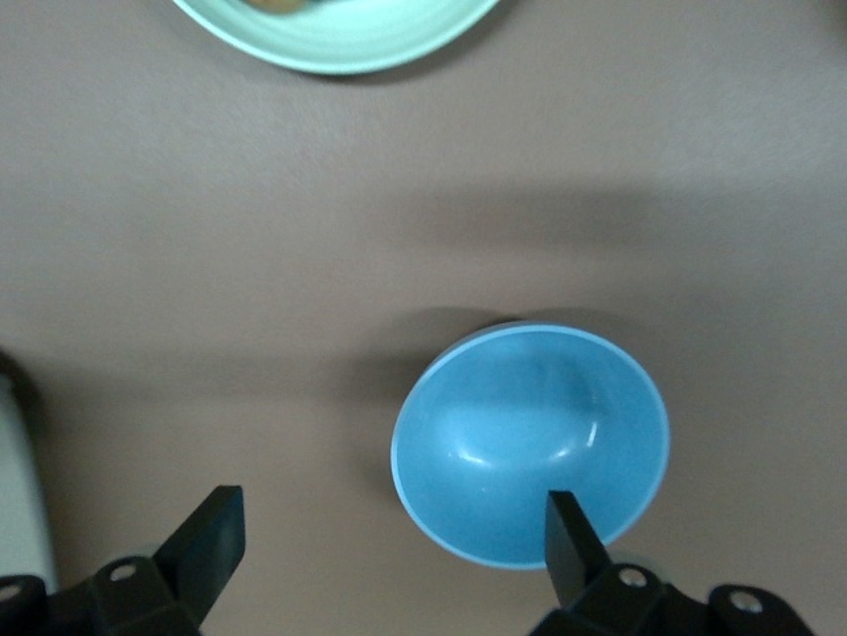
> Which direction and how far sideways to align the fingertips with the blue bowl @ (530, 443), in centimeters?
About 7.0 centimeters to the right.
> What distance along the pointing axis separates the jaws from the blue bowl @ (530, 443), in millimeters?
135 millimeters forward.
